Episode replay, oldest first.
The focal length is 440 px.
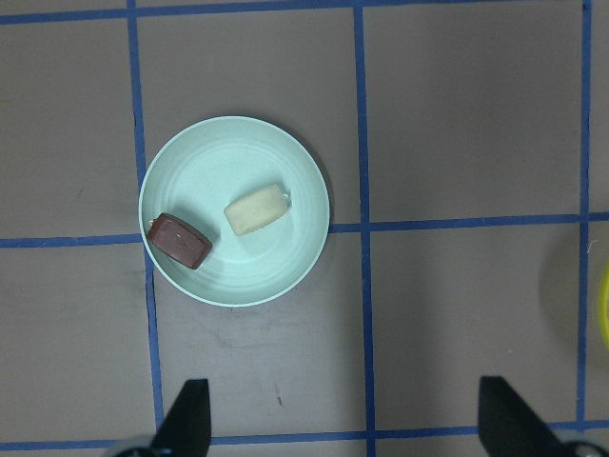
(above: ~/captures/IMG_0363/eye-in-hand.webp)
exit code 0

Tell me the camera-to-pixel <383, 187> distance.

roughly 486 millimetres

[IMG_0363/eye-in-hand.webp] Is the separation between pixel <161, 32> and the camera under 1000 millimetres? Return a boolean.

true

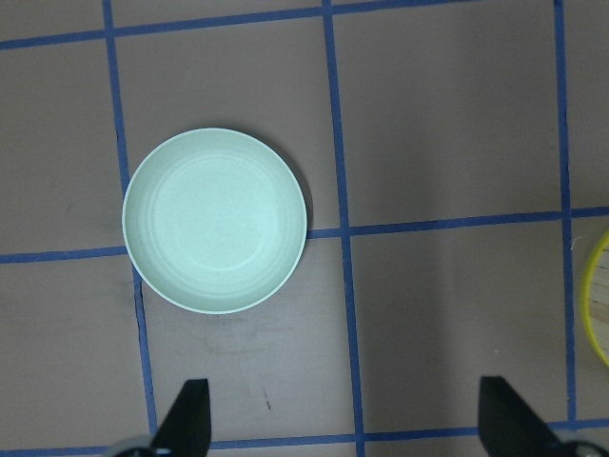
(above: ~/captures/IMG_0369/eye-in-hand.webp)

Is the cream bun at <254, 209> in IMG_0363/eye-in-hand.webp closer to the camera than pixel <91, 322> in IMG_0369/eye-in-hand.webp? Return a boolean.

true

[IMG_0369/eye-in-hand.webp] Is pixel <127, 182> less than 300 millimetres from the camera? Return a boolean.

false

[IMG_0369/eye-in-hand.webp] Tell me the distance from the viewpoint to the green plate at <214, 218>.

roughly 496 millimetres

